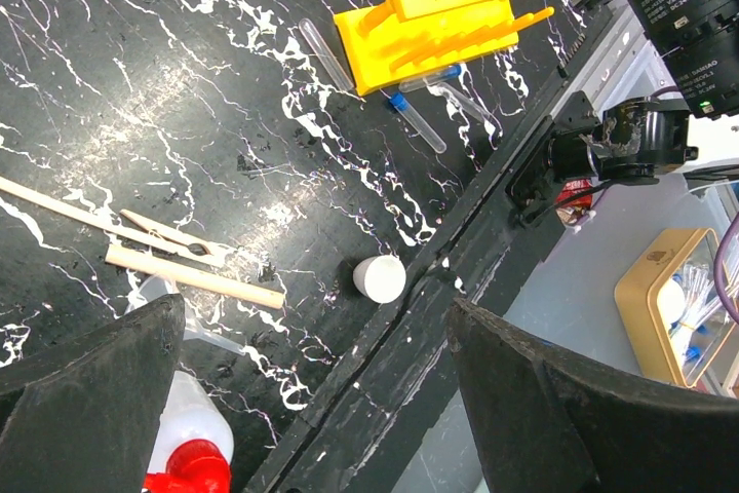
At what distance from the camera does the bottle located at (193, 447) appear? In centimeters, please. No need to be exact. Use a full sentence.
From the viewpoint of this photo, the bottle located at (193, 447) is 26 centimeters away.

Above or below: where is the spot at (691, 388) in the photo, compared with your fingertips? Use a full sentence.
The spot at (691, 388) appears below the fingertips in the photo.

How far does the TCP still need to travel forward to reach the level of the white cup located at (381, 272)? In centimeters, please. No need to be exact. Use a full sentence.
Along the tool axis, the white cup located at (381, 272) sits beyond the tool tip by 17 centimeters.

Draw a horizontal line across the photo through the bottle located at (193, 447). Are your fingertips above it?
Yes.

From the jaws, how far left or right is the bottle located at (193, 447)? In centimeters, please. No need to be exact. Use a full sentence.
The side-to-side move that centers the gripper on the bottle located at (193, 447) is 7 centimeters to the left.

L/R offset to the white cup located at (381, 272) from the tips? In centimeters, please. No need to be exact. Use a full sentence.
The off-center distance of the white cup located at (381, 272) from the gripper centerline is 6 centimeters to the right.

